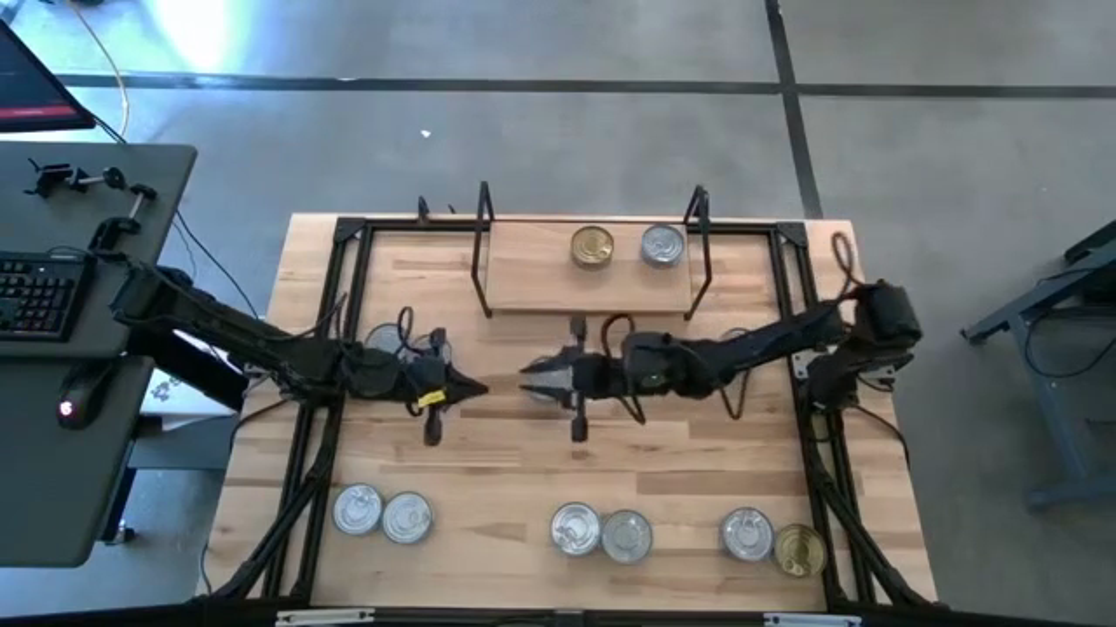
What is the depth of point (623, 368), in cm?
77.2
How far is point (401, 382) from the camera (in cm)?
83.1
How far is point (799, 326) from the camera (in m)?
0.695
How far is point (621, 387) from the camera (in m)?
0.772
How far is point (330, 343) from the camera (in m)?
0.812
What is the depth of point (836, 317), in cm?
67.3
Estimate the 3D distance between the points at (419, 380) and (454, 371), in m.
0.078
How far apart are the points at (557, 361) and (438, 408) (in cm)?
20.8
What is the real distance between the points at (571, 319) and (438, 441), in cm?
26.6
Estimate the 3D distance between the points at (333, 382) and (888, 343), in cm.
72.8
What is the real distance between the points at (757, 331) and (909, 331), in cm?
17.2
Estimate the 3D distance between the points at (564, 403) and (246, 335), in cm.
44.3
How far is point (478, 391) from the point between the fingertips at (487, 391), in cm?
1.9
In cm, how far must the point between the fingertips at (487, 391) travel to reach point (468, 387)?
3.2
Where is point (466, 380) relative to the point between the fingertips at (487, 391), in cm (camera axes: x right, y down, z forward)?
-3.1, -1.9, -1.9
